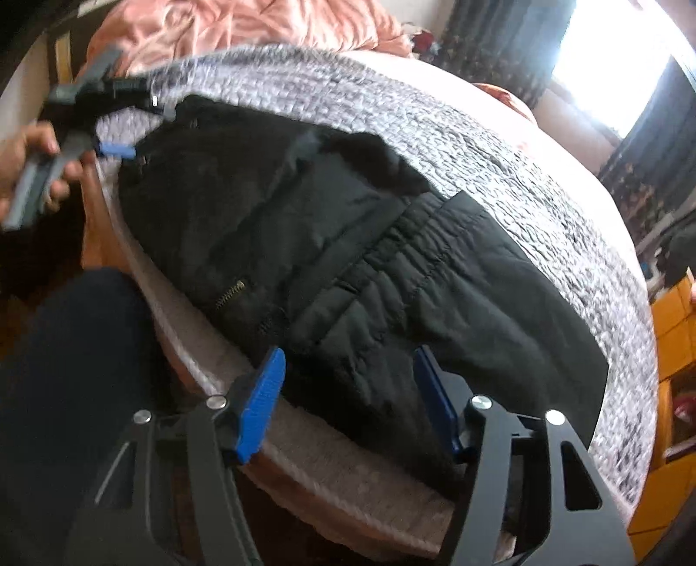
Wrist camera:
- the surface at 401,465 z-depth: 15.4 cm.
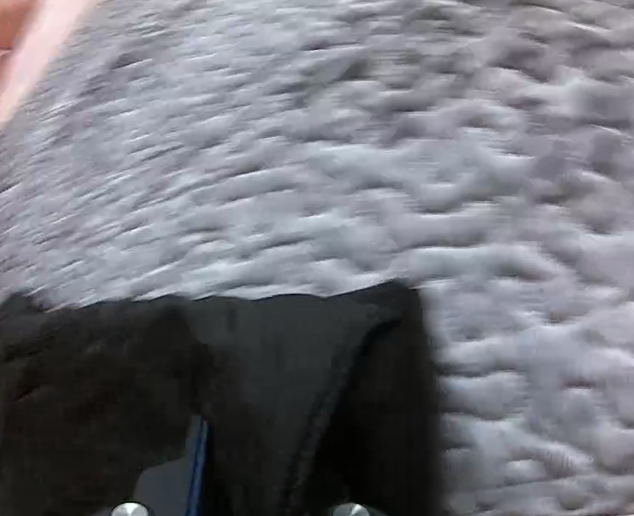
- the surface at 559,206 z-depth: 15.0 cm.
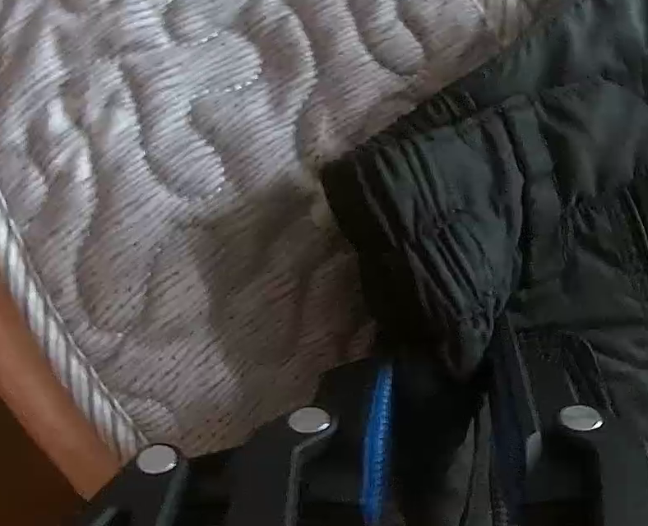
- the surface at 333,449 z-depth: 7.8 cm.
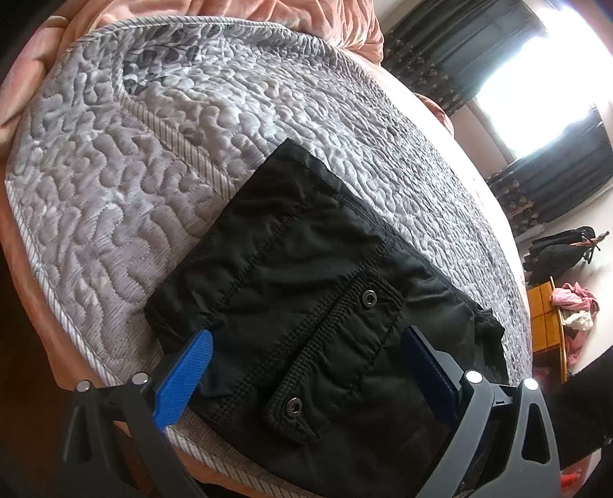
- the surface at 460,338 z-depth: 18.1 cm.
